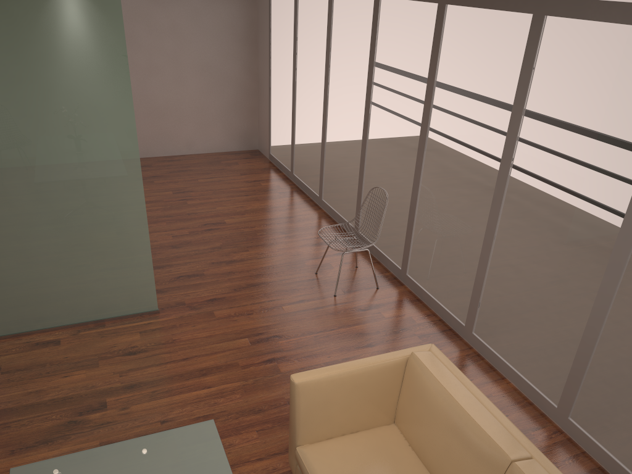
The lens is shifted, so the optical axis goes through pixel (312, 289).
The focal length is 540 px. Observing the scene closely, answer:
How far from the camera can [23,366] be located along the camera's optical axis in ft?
13.0

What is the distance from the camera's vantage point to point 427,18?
13.9 ft

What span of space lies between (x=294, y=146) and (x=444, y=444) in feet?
18.2

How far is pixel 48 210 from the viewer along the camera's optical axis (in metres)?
3.90

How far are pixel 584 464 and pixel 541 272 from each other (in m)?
1.22

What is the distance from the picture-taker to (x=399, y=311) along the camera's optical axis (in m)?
4.81

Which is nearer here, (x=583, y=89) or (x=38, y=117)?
(x=583, y=89)

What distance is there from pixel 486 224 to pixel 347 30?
2771mm

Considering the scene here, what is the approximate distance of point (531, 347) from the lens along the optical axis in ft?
12.3

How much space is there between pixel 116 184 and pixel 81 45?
937 millimetres

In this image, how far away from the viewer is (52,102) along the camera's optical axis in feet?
11.8

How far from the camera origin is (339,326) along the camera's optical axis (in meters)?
4.57

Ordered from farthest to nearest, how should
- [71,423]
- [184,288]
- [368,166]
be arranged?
1. [368,166]
2. [184,288]
3. [71,423]

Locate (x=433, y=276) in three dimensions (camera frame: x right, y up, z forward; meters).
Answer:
(1.06, 0.12, 4.74)

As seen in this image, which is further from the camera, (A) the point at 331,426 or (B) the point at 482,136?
(B) the point at 482,136

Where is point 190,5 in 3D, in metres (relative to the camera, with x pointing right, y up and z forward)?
(-1.69, 3.96, 7.59)

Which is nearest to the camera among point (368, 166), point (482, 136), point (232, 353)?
point (482, 136)

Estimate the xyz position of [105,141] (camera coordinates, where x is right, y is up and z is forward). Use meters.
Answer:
(-1.45, 1.04, 3.83)

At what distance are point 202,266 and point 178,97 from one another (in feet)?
12.8

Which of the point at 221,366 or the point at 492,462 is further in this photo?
the point at 221,366

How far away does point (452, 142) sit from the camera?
4.21 m

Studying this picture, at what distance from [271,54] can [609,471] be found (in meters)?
6.63

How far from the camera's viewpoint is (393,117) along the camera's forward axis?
194 inches
